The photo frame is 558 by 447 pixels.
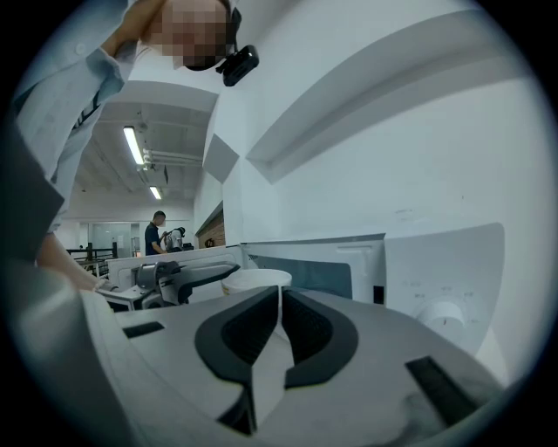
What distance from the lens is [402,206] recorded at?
27.9 cm

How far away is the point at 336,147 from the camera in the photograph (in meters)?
0.426

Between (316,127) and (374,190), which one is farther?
(316,127)

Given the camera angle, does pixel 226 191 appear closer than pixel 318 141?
No

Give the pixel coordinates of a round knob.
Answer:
(441,313)

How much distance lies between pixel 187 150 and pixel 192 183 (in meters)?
1.357

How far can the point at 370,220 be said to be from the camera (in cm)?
35.1

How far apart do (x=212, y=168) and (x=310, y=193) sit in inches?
28.40

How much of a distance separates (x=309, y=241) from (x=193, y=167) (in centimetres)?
347.7

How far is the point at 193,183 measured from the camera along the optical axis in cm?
332.1

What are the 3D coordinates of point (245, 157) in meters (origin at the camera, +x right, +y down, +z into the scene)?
(-0.188, -0.345, 0.665)

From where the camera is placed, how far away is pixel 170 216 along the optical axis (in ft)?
12.214

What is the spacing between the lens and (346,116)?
0.377 m

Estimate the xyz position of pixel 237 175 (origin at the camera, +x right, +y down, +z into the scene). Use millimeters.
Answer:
(-229, -248, 673)

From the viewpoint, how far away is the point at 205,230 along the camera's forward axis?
2.735 meters

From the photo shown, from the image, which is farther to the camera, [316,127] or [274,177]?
[274,177]

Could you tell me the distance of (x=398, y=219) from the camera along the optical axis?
28.6 cm

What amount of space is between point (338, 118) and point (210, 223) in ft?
7.844

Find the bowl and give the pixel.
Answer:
(255, 280)
